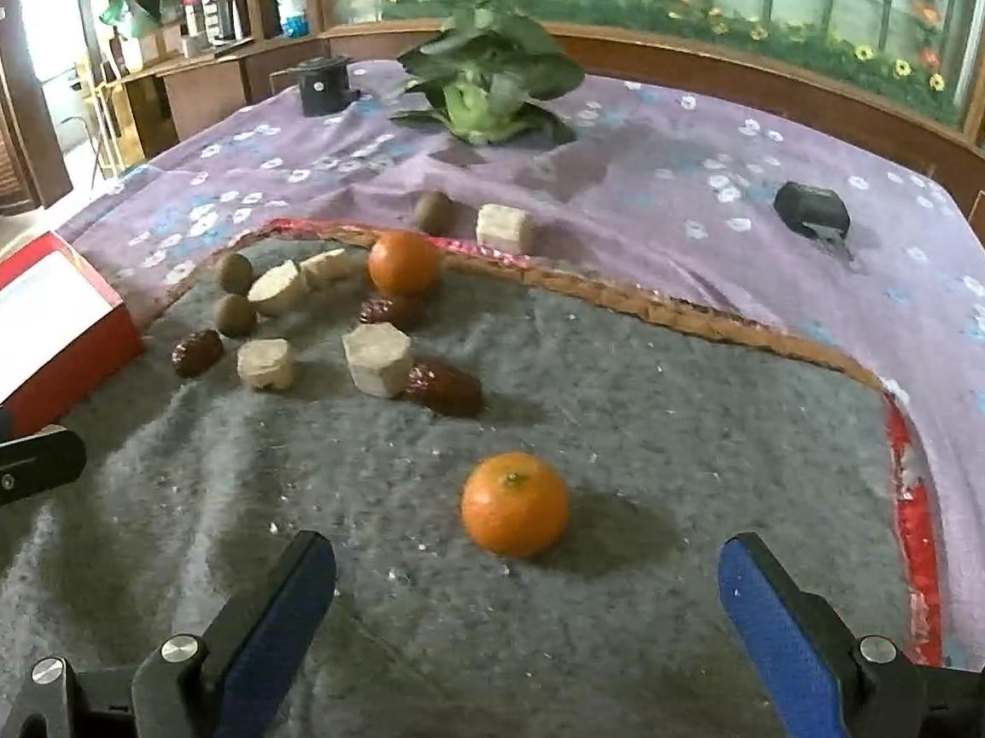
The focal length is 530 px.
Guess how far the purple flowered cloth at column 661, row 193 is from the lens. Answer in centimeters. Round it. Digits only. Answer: 36
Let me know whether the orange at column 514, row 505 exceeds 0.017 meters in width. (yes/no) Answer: yes
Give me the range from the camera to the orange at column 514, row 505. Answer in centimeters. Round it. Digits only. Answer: 16
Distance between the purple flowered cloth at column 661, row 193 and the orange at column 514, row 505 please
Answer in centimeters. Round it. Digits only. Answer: 30
